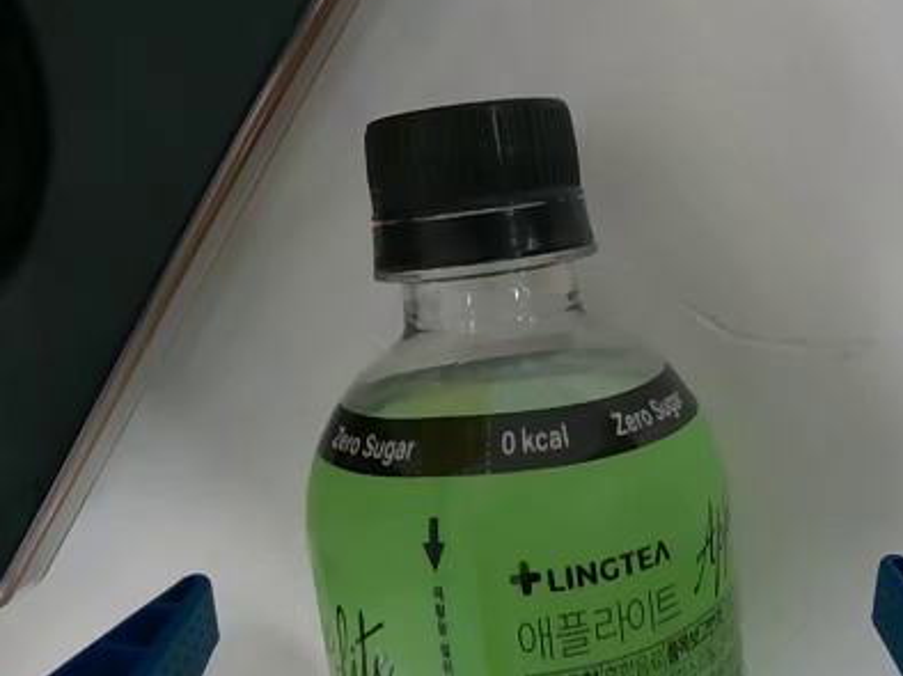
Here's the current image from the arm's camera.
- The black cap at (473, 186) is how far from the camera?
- The camera is 12 cm from the black cap at (473, 186).
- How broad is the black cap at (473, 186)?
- Roughly 3 cm.
